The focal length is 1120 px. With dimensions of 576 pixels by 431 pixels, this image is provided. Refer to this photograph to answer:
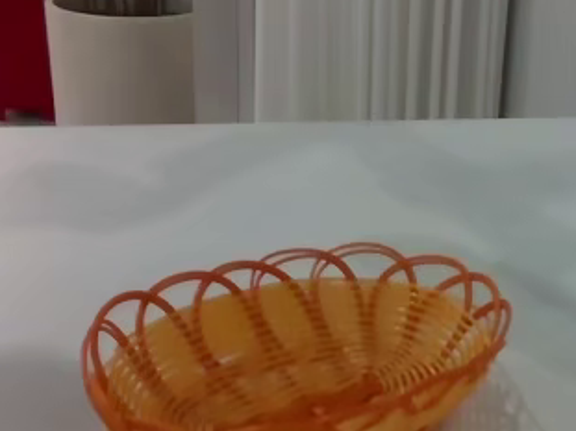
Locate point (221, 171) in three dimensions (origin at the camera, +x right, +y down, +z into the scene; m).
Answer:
(-0.043, -0.029, 0.743)

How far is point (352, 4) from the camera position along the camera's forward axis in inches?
71.50

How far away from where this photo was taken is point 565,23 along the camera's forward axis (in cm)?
153.5

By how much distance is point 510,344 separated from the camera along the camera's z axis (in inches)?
20.25

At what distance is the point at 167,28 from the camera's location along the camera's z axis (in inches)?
93.34

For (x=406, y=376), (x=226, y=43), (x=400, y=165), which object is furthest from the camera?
(x=226, y=43)

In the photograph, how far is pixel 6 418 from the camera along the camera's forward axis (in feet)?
1.49

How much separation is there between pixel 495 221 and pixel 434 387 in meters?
0.28

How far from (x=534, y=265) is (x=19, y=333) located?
0.27 metres

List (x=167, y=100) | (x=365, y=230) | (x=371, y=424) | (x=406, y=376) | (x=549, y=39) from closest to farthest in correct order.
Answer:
1. (x=371, y=424)
2. (x=406, y=376)
3. (x=365, y=230)
4. (x=549, y=39)
5. (x=167, y=100)

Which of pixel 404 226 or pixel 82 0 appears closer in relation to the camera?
pixel 404 226

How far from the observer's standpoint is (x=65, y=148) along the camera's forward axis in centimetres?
77.9

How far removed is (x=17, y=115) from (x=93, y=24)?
0.98 meters

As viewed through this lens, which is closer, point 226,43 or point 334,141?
point 334,141

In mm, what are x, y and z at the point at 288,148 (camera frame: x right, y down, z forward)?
(0, -46, 787)

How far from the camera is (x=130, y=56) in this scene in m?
2.40

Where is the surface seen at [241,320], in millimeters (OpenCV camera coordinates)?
(-20, 45, 482)

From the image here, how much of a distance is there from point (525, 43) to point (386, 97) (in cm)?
26.9

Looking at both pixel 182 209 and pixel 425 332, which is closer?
pixel 425 332

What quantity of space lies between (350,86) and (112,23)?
682mm

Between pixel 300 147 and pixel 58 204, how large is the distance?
18.7 cm

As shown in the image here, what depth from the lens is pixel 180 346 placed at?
466 mm

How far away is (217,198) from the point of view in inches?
27.32
